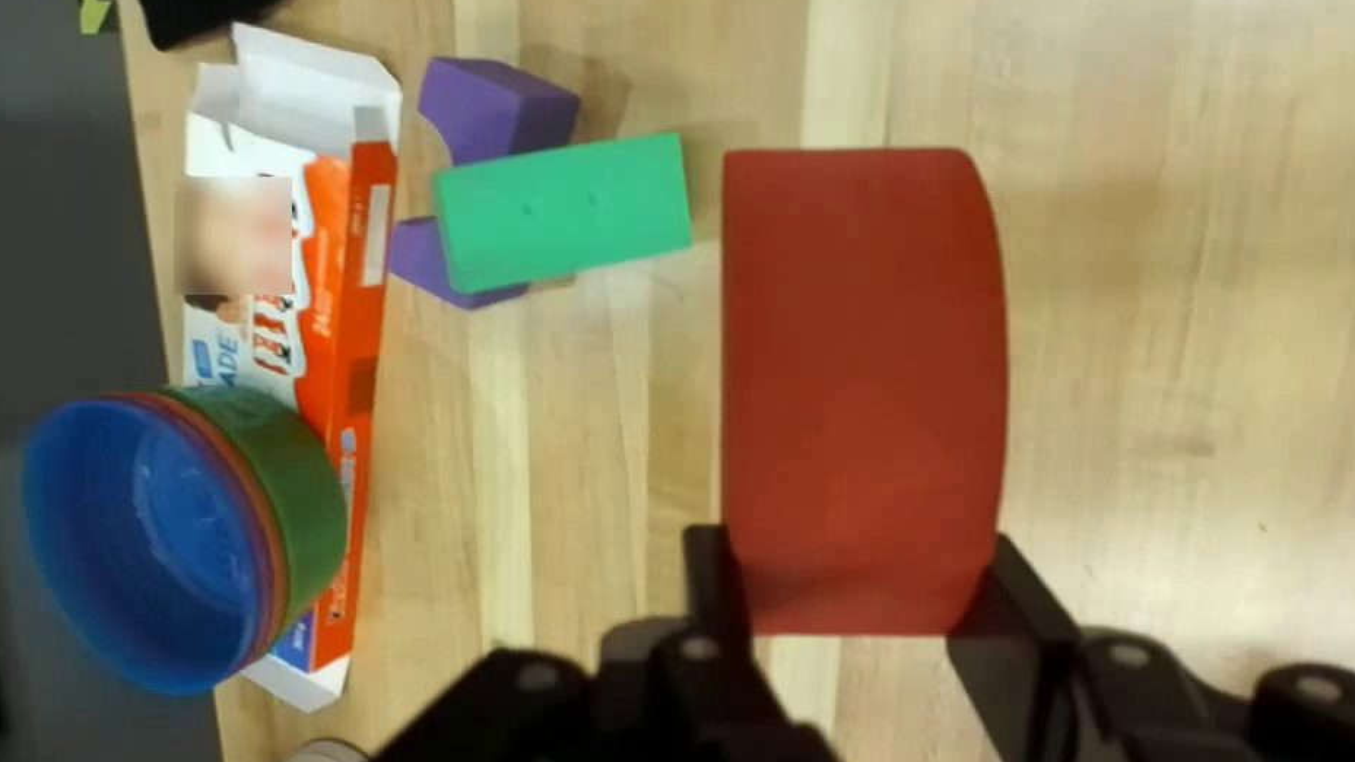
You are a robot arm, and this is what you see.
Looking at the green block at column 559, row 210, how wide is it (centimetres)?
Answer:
3.5 centimetres.
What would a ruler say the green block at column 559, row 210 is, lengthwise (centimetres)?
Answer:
7.4 centimetres.
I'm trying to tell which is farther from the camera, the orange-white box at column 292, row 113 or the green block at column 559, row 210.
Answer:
The orange-white box.
